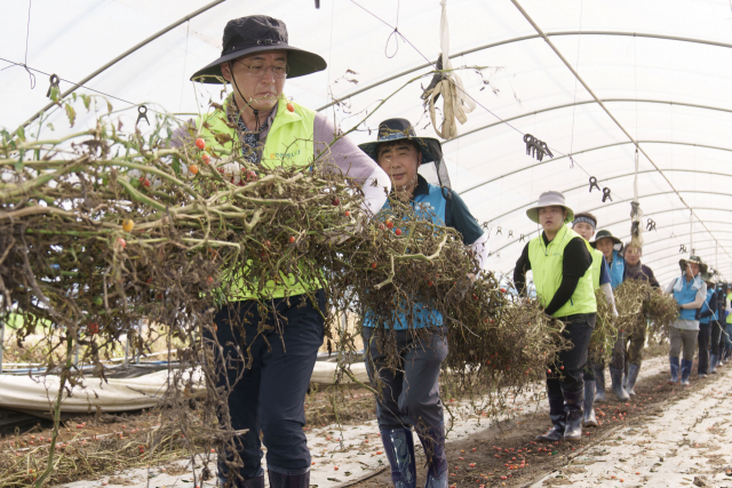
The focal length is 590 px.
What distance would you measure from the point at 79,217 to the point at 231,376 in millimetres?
1211

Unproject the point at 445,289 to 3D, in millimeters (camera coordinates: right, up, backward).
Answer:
(343, -198, -2529)

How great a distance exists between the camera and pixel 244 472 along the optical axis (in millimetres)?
2217

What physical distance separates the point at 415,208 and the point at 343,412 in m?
3.44

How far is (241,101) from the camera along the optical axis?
2.27 metres

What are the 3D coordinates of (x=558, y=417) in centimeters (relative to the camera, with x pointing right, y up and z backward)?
(148, -133, -450)

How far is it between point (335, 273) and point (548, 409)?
473 cm

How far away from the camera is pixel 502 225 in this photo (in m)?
14.4

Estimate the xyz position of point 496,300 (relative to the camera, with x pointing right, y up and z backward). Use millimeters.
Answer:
(741, -317, -3314)

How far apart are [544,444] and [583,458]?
0.66 meters

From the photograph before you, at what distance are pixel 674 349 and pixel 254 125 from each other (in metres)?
8.00

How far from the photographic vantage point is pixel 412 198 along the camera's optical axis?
9.86ft

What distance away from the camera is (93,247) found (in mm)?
1183

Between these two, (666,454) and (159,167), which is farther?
(666,454)

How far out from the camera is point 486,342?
11.3 feet

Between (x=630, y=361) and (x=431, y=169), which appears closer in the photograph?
(x=431, y=169)

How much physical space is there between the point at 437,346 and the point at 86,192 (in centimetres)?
195

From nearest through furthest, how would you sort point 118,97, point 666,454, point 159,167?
point 159,167, point 666,454, point 118,97

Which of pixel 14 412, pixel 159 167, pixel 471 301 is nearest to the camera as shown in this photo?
pixel 159 167

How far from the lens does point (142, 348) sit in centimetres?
128

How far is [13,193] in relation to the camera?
1.04m

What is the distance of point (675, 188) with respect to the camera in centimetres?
1545
